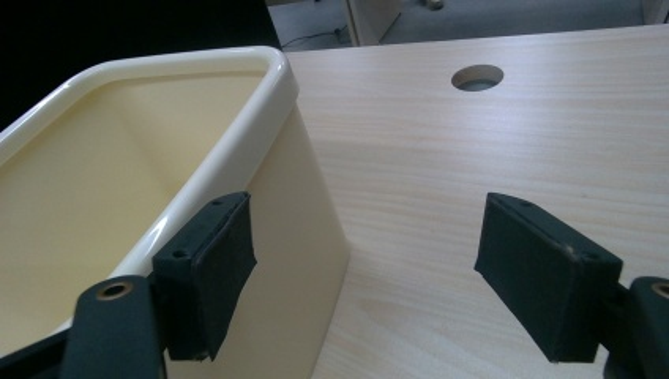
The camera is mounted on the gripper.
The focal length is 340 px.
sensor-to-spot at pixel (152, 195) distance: 25.3 cm.
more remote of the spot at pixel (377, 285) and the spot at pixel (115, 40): The spot at pixel (115, 40).
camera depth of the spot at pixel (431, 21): 182.7 cm.
